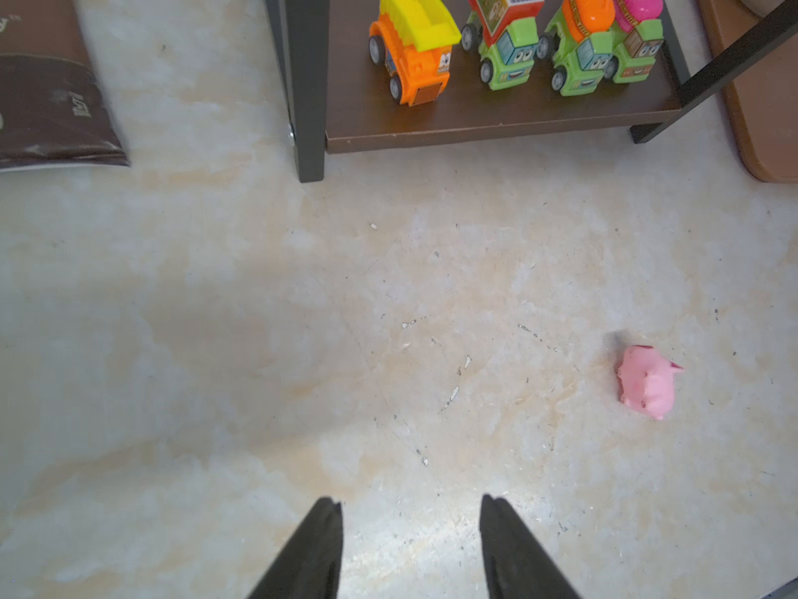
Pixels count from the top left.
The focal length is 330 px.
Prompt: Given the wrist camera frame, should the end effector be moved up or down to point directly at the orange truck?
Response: up

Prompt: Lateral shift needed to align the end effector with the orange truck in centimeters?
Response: right by 0.7 cm

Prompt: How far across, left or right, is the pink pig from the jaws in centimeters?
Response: right by 16.3 cm

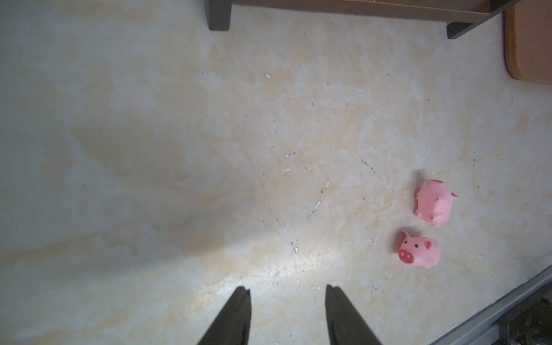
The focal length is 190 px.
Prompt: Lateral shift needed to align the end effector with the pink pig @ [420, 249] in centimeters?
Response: right by 13.9 cm

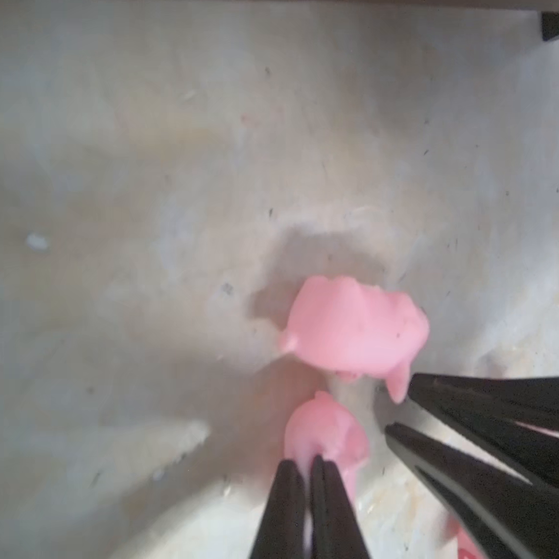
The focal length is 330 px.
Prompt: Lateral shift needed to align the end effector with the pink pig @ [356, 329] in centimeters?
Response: right by 1.7 cm

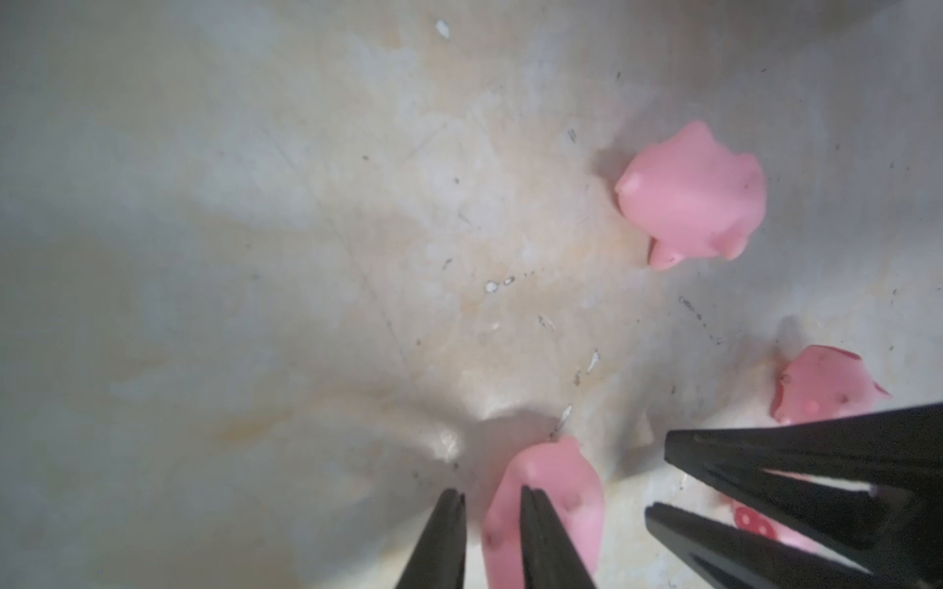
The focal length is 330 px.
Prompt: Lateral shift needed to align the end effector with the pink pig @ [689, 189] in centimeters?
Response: right by 5.8 cm

